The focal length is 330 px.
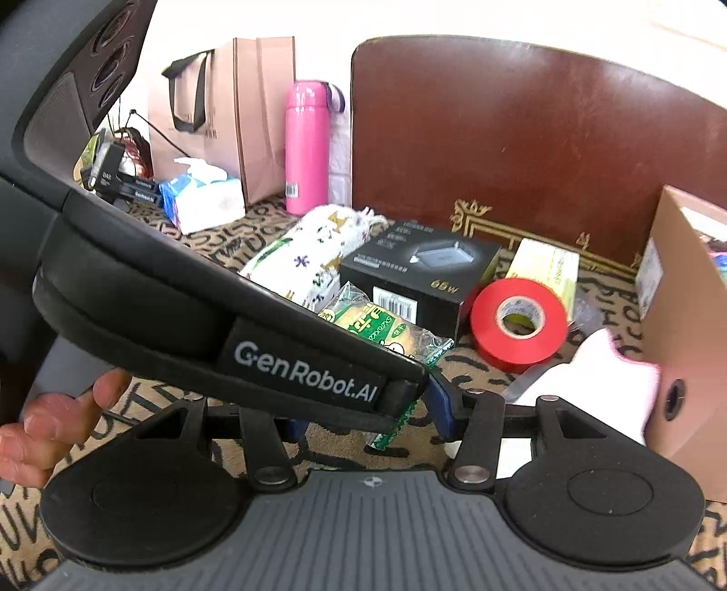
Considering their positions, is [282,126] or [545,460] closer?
[545,460]

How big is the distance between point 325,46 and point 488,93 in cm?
25.2

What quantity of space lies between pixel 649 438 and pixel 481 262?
7.36 inches

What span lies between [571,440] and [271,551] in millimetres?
65

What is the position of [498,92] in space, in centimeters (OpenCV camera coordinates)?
(14.0, -22.5, 31.2)

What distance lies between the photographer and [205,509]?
0.043m

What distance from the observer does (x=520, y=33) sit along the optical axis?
274 millimetres

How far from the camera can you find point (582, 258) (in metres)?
0.345

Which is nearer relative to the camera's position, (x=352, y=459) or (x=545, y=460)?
(x=545, y=460)

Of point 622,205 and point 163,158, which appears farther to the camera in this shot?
point 163,158

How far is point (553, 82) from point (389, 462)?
1.245ft

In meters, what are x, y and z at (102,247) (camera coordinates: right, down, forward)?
(-0.035, -0.006, 0.034)

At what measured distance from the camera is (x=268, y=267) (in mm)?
260

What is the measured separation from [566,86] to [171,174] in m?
0.653

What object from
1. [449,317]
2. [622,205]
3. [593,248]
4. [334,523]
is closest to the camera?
[334,523]

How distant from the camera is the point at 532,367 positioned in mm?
212

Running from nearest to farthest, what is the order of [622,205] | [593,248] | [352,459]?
[352,459]
[622,205]
[593,248]

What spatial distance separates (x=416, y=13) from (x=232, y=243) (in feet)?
1.229

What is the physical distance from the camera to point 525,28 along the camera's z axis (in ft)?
0.878

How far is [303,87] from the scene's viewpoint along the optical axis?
400mm

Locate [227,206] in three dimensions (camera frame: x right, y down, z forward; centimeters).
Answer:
(-20.2, -12.3, 43.4)

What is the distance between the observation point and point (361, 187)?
1.552ft

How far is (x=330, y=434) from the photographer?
18.4 cm
